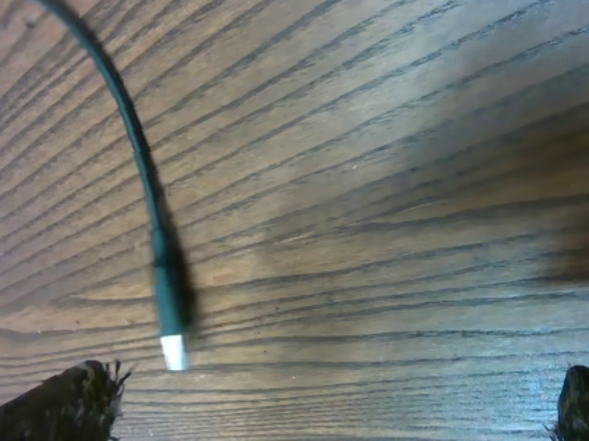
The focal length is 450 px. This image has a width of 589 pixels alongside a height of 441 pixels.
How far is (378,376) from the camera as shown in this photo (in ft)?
0.472

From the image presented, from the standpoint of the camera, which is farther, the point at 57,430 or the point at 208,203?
the point at 208,203

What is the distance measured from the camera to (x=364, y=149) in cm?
12.6

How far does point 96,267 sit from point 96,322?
0.026m

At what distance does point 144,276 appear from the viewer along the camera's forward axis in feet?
0.588

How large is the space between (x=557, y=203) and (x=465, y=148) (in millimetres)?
27

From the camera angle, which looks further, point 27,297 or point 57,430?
point 27,297

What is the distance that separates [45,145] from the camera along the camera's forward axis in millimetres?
184

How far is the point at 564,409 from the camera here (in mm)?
88

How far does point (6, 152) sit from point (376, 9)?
0.162 m

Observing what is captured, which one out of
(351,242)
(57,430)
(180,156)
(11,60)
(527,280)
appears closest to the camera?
(57,430)

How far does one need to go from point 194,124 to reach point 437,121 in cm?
7.8

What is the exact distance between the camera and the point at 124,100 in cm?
16.0

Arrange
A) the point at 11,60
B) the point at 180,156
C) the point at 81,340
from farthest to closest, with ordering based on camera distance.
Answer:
the point at 81,340 > the point at 11,60 > the point at 180,156

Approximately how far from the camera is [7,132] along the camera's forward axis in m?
0.192

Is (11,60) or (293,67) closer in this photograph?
(293,67)

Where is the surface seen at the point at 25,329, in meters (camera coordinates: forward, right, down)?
(0.225, -0.125, 0.051)

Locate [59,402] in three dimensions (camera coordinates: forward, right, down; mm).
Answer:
(80, -39, 31)

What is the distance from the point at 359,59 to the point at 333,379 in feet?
0.336

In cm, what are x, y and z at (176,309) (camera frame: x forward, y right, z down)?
(17.3, -4.3, 3.3)

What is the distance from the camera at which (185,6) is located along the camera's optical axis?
140mm

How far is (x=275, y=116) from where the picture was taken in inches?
5.36

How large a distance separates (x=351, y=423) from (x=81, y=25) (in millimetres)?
164
